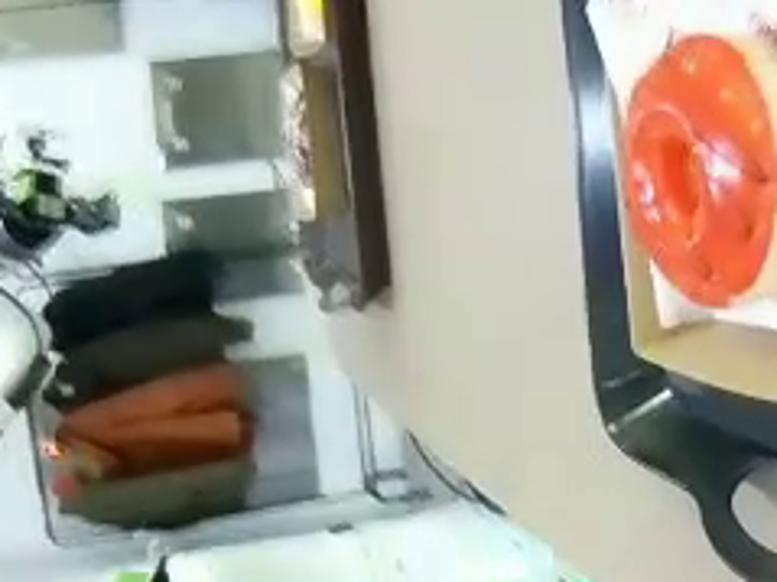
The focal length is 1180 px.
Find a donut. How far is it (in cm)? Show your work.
Location: (720, 170)
Endpoints: (718, 37), (718, 307)
Span in pixels = 307 - 37 = 270 px
Physical span ~ 8.9 cm
Distance = focal length * physical span / span in pixels = 1180 * 8.9 / 270 = 38.9 cm
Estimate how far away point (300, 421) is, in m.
4.547
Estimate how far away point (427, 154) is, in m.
0.832
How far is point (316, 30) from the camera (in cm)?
97.6
